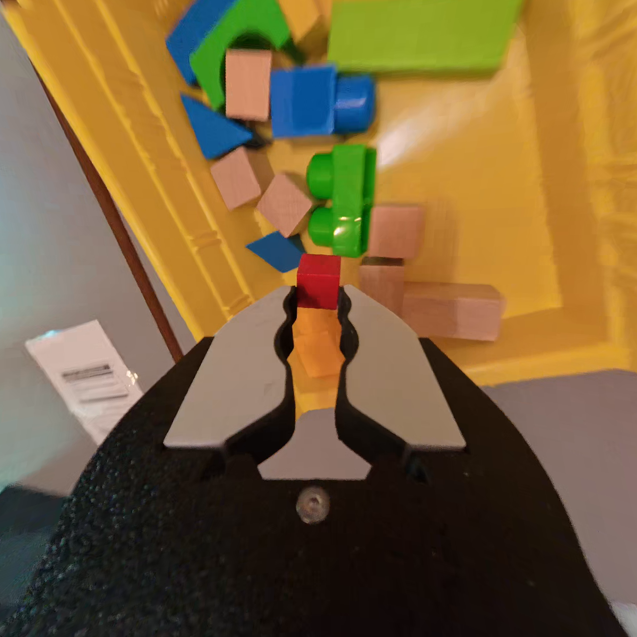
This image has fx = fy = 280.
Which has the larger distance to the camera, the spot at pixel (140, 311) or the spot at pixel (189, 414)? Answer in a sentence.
Checking the spot at pixel (140, 311) against the spot at pixel (189, 414), the farther from the camera turns out to be the spot at pixel (140, 311).
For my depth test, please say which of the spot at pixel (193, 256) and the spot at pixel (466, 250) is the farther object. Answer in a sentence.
When the spot at pixel (193, 256) and the spot at pixel (466, 250) are compared by camera distance, the farther is the spot at pixel (466, 250).
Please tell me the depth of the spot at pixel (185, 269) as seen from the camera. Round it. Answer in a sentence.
By my estimate, the spot at pixel (185, 269) is 16cm from the camera.
